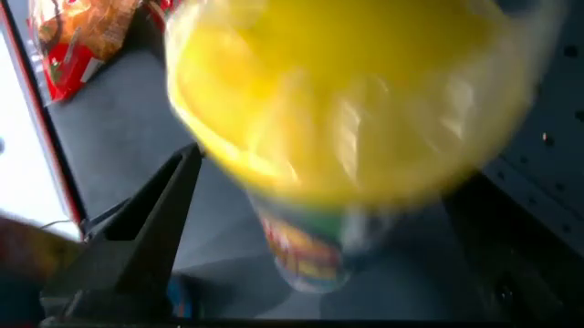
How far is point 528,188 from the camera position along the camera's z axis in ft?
0.687

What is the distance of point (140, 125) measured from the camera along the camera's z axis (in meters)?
0.310

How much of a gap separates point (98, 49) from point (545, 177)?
1.408ft

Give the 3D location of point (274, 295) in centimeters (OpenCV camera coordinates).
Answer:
(-1.0, 9.7, 22.3)

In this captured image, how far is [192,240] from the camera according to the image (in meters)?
0.248

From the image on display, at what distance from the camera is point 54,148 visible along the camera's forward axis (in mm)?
305

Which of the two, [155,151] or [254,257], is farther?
[155,151]

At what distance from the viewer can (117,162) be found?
0.290 meters

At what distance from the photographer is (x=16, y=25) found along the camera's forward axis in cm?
41.2

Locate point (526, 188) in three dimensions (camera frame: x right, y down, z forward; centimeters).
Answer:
(16.8, 1.6, 21.1)

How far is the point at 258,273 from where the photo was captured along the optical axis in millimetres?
231

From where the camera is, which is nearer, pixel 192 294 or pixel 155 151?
pixel 192 294

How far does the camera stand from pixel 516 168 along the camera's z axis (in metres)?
0.210

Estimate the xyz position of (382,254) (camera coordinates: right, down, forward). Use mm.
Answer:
(72, 69, 230)

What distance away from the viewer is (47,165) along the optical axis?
0.298 m

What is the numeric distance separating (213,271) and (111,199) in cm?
11.9

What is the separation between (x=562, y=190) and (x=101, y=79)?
43.4 cm

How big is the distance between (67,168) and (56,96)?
0.316ft

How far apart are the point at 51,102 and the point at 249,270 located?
29.3 cm

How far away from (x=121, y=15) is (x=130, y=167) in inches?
6.59

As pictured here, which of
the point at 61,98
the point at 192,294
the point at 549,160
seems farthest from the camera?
the point at 61,98

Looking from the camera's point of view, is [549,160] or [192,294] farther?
[192,294]

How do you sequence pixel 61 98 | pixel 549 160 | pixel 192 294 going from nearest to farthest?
pixel 549 160 → pixel 192 294 → pixel 61 98
